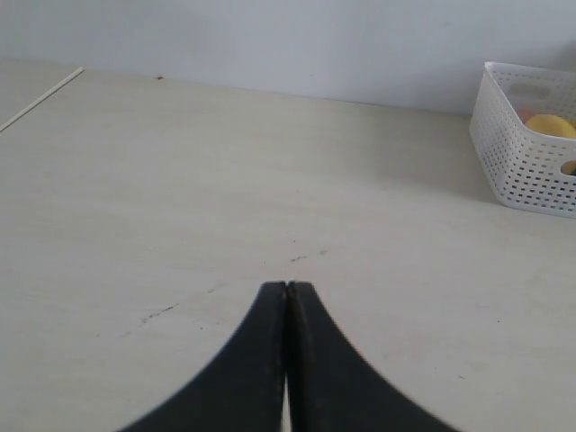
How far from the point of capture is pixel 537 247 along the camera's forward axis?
0.422 meters

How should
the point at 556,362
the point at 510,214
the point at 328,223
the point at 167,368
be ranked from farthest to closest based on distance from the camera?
the point at 510,214 > the point at 328,223 > the point at 556,362 > the point at 167,368

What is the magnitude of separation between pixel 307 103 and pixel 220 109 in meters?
0.130

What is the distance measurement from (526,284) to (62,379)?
0.359 metres

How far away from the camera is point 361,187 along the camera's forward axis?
18.94 inches

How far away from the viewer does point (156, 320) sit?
0.318 metres

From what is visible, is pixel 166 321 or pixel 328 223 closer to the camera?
pixel 166 321

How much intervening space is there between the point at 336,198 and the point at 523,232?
0.185 m

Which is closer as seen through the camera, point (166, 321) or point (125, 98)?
point (166, 321)

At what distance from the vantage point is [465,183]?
0.506m

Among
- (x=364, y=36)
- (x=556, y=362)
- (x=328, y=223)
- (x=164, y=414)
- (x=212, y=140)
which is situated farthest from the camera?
(x=364, y=36)

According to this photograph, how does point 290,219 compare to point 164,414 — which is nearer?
point 164,414

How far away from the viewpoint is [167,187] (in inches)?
17.78

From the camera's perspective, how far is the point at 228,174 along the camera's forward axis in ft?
1.577

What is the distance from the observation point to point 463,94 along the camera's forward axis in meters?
0.646

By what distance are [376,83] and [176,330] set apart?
47.3cm

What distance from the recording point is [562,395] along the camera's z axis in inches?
11.65

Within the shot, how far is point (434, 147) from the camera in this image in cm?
57.1

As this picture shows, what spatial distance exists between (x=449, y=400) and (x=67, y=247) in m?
0.311

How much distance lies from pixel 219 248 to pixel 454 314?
19.8 cm

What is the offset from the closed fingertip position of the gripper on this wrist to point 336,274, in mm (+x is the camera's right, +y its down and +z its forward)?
(40, 34, 250)

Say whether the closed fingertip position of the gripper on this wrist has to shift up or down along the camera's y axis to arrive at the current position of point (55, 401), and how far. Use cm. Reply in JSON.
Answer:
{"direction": "down", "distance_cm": 9.0}

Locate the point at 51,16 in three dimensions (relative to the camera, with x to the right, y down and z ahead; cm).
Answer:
(-33.6, -25.8, 64.3)

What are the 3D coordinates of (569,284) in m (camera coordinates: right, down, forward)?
(0.242, 0.076, 0.383)

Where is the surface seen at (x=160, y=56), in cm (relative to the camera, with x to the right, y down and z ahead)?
(-18.6, -20.7, 66.0)

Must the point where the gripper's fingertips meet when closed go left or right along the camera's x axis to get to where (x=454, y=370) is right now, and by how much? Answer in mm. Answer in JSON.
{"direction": "right", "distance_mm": 114}

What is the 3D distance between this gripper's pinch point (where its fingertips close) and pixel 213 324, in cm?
21.6
